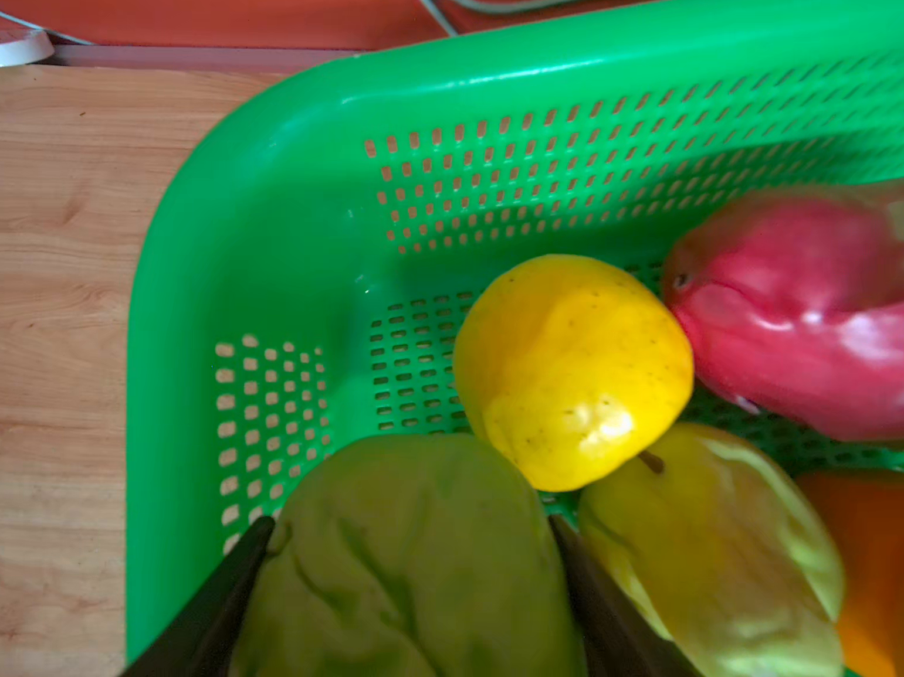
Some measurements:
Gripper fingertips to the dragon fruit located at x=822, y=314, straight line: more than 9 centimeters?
Yes.
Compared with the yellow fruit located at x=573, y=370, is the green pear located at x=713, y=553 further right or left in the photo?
Right.
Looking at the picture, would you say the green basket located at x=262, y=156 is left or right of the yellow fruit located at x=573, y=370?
Left.
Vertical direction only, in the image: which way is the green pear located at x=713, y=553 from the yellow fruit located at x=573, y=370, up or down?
Down.
